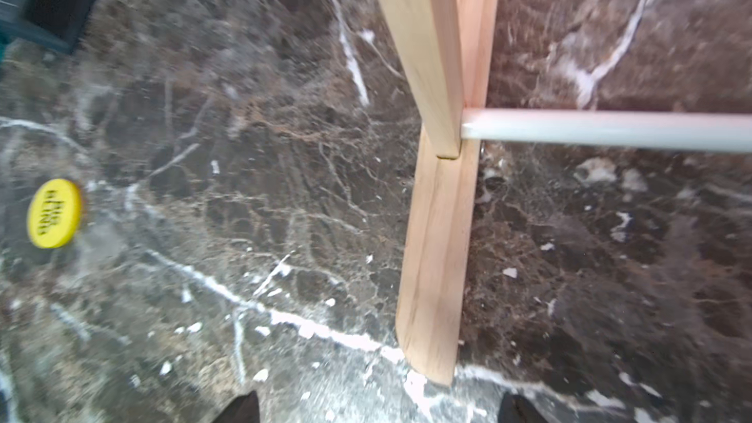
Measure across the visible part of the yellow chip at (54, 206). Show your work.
Real size ≈ 5.0 cm
Edges: (54, 179), (54, 248)
Size in pixels = 248 - 179 = 69 px
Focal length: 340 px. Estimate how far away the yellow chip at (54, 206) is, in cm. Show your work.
Depth = focal length * real size / size in pixels = 340 * 5.0 / 69 = 24.6 cm
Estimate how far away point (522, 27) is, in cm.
18.2
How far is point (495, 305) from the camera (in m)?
0.165
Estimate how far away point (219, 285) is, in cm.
21.2
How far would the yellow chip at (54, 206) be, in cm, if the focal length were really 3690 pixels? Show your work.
Depth = focal length * real size / size in pixels = 3690 * 5.0 / 69 = 267.4 cm
